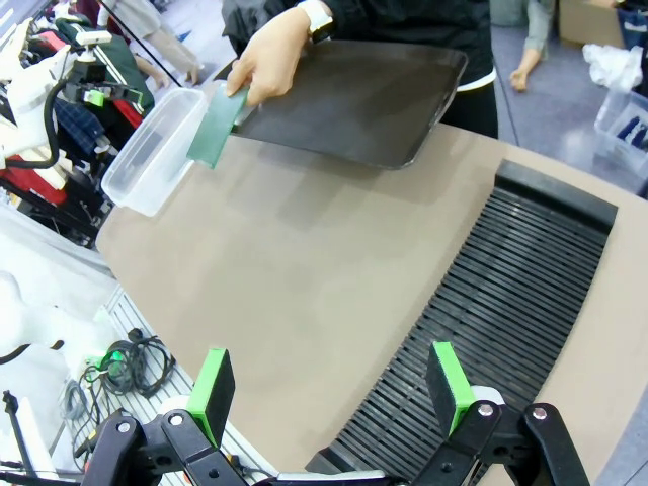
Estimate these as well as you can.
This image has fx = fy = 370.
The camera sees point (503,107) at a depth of 157 centimetres.
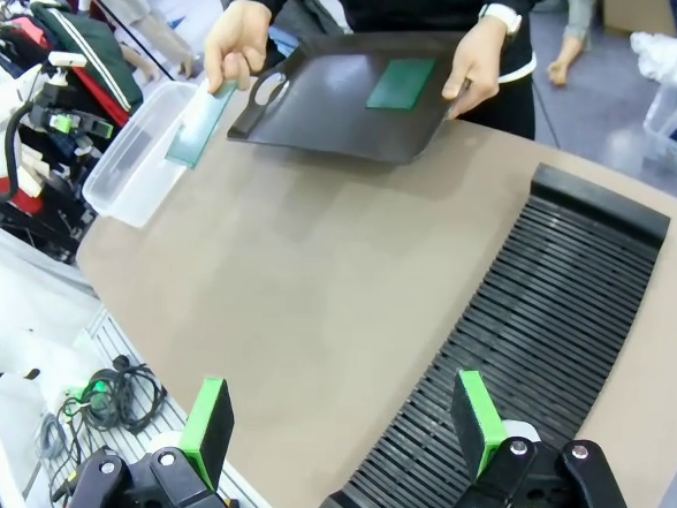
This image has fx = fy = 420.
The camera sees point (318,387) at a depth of 50 centimetres.
